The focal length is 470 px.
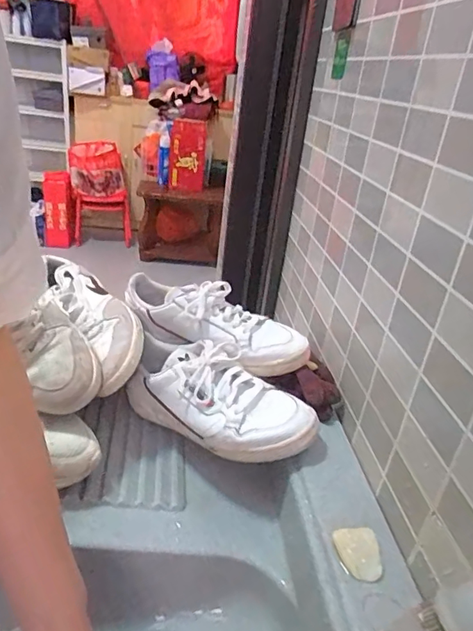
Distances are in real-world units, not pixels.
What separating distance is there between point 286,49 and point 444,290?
1.070 meters

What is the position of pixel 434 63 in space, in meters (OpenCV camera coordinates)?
(0.169, -0.214, 0.399)

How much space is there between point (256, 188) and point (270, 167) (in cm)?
7.7

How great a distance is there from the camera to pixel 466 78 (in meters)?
0.356

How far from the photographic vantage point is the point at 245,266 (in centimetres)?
146.8

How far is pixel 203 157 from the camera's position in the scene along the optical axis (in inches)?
97.13

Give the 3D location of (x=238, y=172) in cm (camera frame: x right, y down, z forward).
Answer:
(0.5, -42.7, 139.8)

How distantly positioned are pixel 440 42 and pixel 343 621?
47.7 centimetres

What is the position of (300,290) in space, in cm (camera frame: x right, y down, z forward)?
(10.4, -4.1, 76.8)

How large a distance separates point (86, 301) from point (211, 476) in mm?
266

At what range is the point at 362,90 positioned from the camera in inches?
21.42

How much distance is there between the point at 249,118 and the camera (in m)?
1.321

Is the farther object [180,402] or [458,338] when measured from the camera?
[180,402]

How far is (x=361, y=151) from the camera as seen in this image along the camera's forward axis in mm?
540

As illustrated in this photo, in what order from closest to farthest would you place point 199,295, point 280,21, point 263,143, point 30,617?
1. point 30,617
2. point 199,295
3. point 280,21
4. point 263,143

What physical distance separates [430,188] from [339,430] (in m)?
0.299

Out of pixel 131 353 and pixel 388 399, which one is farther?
pixel 131 353

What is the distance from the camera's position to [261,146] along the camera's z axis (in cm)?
133.8

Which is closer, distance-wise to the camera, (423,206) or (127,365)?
(423,206)

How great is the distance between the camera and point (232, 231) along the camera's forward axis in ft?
4.796

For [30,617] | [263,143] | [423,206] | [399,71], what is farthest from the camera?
[263,143]

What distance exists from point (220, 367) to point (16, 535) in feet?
0.907

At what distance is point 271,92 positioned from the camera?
4.175 feet
